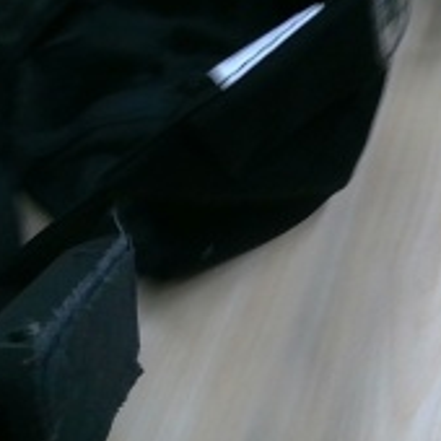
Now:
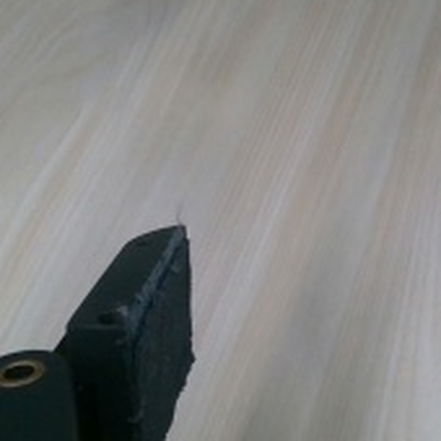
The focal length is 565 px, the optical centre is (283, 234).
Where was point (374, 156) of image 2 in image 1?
[310, 296]
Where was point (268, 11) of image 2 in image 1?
hidden
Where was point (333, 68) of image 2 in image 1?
hidden
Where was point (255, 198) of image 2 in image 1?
[187, 342]
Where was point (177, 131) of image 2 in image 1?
hidden
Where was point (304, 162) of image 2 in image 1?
[239, 302]
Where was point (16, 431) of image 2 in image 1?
on the gripper
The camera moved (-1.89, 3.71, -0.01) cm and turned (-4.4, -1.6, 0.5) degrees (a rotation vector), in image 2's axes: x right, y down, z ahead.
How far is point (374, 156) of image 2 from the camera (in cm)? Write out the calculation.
Same point in image 1: (310, 296)
Lens distortion: small
Without the rotation = (310, 296) rotated by (4.4, 1.6, -0.5) degrees = (326, 252)
Disparity in y = 252 − 156 = 96 px
Pixels from centre = 252 − 234 = 18 px
Depth = (focal length × move down − pixels from centre × move ahead) / disparity = (565 × 3.71 − 18 × (-0.01)) / 96 = (2096.15 − (-0.18)) / 96 = 2096.33 / 96 = 21.8 cm
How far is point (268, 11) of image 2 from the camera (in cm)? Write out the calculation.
Same point in image 1: hidden, so can't triangulate
Estimated depth ≈ 25.5 cm
